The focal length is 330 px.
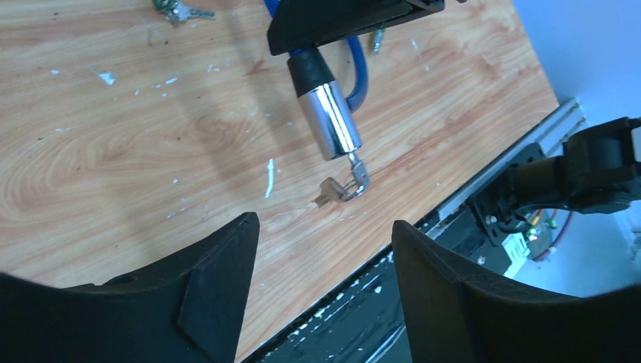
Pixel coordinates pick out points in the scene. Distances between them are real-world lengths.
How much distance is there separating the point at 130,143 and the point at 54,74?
6.2 cm

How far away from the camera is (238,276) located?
0.117 m

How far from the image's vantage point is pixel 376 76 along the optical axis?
0.359 metres

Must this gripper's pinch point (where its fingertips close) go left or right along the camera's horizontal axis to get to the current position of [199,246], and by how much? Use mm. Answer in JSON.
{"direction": "left", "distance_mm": 39}

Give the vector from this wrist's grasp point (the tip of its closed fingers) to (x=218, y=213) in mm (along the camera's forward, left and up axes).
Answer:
(100, 81, -4)

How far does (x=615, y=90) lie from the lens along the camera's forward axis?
0.566 m

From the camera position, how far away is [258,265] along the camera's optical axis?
0.257 metres

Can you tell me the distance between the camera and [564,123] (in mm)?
565

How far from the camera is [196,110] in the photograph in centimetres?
25.5

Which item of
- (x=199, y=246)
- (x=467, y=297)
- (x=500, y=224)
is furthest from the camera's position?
(x=500, y=224)

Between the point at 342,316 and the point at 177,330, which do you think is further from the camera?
the point at 342,316

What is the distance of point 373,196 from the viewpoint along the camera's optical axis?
32.5 cm

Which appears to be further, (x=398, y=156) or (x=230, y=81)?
(x=398, y=156)

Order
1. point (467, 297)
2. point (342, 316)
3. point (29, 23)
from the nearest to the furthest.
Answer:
point (467, 297)
point (29, 23)
point (342, 316)

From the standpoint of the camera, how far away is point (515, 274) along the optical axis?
16.24 inches

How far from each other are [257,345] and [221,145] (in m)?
0.157

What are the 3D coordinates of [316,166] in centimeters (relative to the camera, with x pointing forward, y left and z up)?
(30.0, 0.9, 1.6)

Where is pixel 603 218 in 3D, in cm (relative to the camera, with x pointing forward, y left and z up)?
(56.7, -48.8, -6.0)

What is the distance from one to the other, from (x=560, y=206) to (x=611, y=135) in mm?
94

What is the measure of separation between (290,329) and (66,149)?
8.02 inches

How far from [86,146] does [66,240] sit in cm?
6.2

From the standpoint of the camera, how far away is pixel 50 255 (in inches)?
7.69

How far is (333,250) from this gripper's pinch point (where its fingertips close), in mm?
149

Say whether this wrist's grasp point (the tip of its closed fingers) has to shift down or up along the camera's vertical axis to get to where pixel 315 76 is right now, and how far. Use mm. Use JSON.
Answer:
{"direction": "up", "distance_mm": 75}

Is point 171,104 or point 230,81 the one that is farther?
point 230,81

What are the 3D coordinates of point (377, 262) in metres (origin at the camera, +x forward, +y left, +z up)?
(0.315, -0.049, -0.075)

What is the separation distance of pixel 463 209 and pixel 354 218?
0.162 metres
